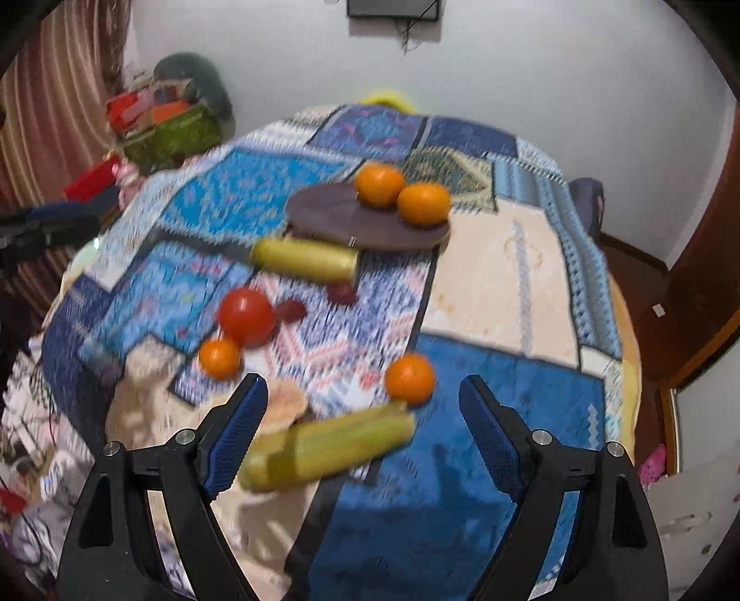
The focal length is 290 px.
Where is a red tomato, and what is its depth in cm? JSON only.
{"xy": [245, 315], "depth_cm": 20.4}
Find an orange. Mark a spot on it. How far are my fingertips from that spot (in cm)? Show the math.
Where the fingertips would meet: at (364, 385), depth ≈ 12.9 cm
Orange: at (410, 376), depth ≈ 18.8 cm
Ahead = object depth - fingertip depth = 18.8 - 12.9 = 5.9 cm
Right of the fingertips ≈ 3.2 cm
Down from the fingertips ≈ 1.1 cm
Straight-line distance = √(ahead² + right² + down²) = √(5.9² + 3.2² + 1.1²) = 6.8 cm
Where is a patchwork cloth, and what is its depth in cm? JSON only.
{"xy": [514, 305], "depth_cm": 25.5}
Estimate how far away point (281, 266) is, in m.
0.263
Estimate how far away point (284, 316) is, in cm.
23.5
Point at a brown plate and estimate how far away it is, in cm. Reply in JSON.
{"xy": [327, 211], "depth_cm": 33.5}
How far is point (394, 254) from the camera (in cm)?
29.2
